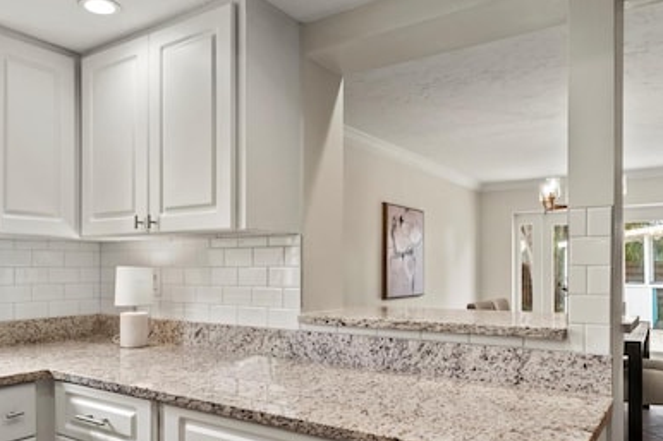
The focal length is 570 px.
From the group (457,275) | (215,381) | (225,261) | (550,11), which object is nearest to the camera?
(215,381)

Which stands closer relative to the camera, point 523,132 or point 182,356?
point 182,356

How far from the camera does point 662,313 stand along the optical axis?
6653 millimetres

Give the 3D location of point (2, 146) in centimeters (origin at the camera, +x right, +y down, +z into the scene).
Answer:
(-134, -30, 226)

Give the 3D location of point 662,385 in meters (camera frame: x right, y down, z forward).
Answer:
(2.18, 1.10, 3.89)

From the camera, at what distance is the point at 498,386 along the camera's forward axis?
1.77 metres

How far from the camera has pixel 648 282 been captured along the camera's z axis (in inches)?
265

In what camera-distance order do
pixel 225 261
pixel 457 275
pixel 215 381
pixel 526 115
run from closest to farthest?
pixel 215 381
pixel 225 261
pixel 526 115
pixel 457 275

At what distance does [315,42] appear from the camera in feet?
7.76

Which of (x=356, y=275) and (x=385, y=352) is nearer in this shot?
(x=385, y=352)

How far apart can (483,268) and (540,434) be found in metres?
6.56

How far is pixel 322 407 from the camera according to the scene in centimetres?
145

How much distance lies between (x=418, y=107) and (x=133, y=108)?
219 cm

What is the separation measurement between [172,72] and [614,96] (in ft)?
5.06

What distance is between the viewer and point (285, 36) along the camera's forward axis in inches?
90.9

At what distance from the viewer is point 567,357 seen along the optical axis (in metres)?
1.73

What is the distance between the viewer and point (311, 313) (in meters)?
2.27

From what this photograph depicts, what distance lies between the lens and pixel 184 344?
2547 mm

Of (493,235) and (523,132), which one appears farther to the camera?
(493,235)

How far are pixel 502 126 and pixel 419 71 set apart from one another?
153cm

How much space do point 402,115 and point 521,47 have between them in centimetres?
132

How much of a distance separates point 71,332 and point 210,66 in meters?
1.53

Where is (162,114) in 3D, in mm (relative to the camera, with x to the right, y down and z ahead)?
(-680, -422, 2272)
